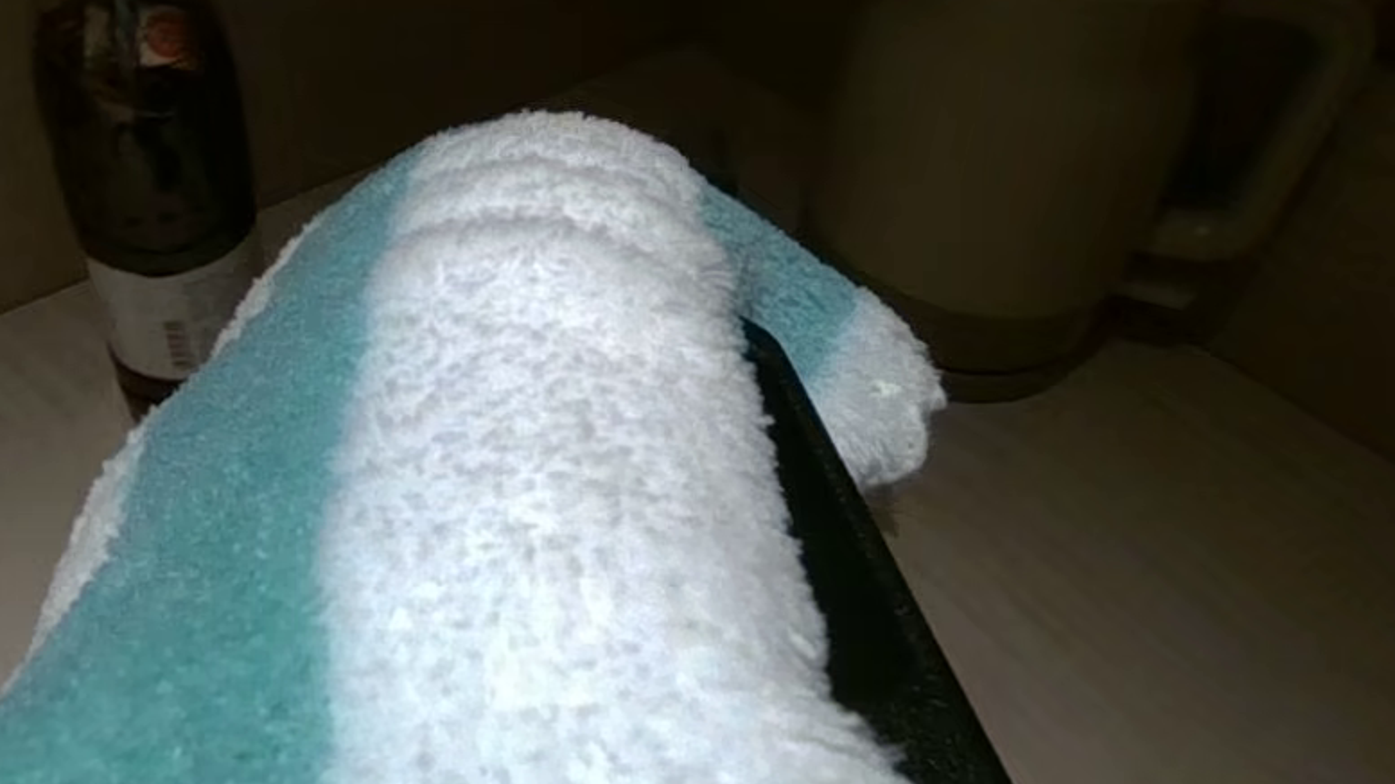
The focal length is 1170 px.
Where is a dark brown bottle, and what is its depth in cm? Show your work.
Pixel: (144, 112)
Opposite edges: (44, 126), (238, 74)
Apparent size = sqrt((238 - 44)**2 + (126 - 74)**2) = 201 px
True size ~ 6.3 cm
Depth = focal length * true size / apparent size = 1170 * 6.3 / 201 = 36.7 cm
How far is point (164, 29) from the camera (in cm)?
35.7
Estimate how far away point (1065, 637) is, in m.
0.422
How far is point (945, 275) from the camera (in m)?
0.468
